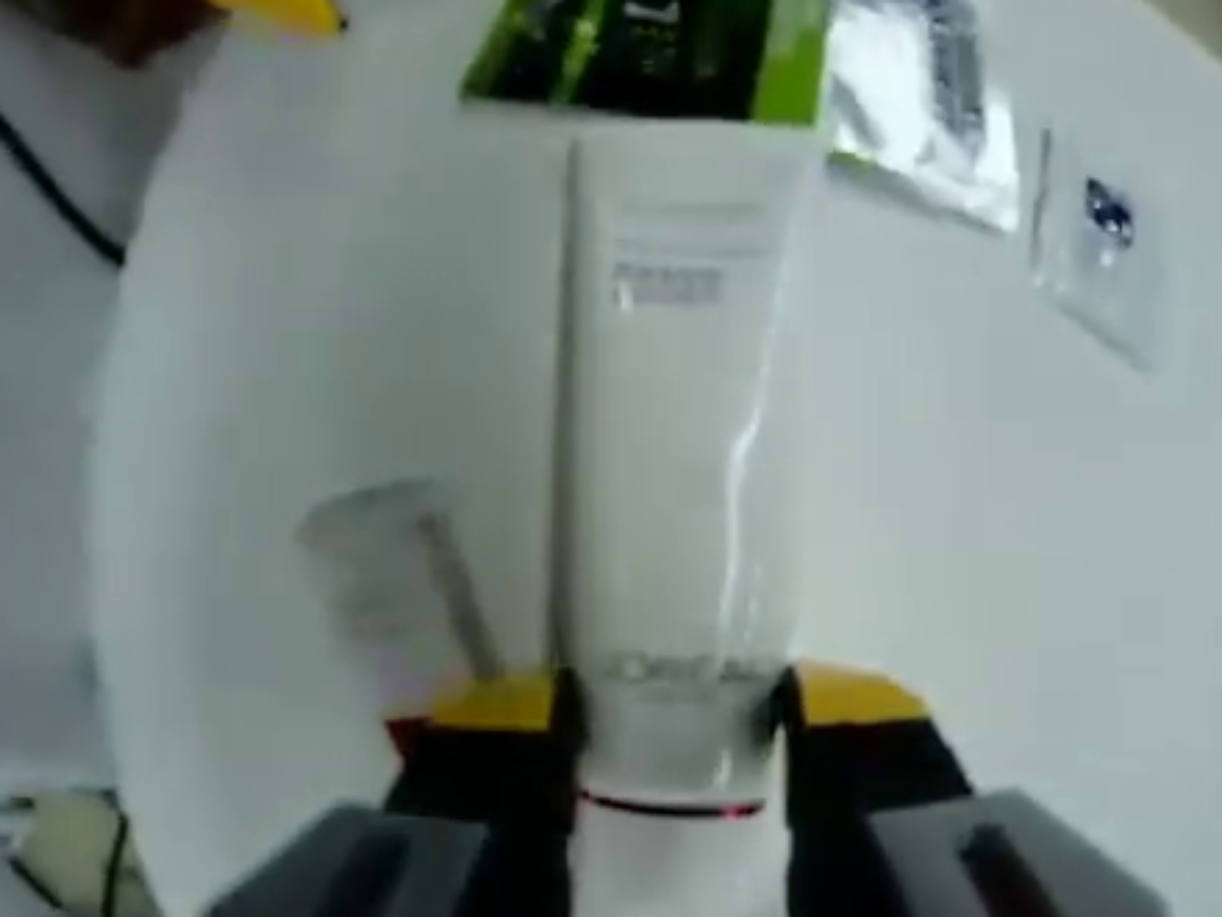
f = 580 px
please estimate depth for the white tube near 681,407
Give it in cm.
About 11.3 cm
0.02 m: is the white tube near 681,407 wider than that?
Yes
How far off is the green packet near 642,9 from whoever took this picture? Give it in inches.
About 5.4 in
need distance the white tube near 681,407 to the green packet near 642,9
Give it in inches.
About 4.6 in
